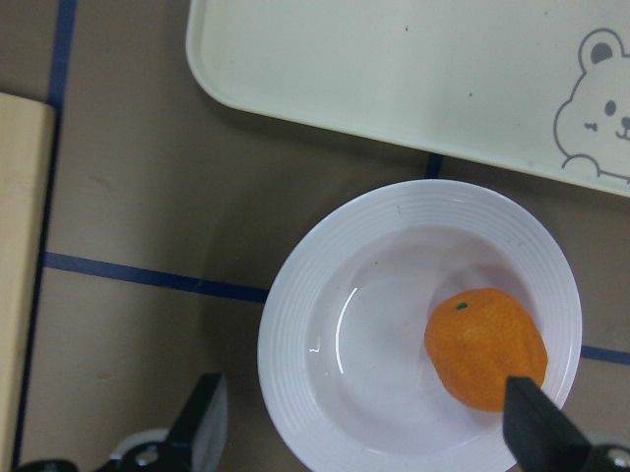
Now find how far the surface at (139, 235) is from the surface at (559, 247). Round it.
12 inches.
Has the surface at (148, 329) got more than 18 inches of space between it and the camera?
No.
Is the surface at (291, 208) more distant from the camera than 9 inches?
Yes.
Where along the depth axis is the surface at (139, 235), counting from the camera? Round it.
12 inches.
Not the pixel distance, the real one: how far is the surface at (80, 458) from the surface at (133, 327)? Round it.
4 inches.
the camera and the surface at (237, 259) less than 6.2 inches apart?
No.
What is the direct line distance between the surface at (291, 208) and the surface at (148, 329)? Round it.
5 inches.
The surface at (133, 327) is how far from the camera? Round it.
12 inches.
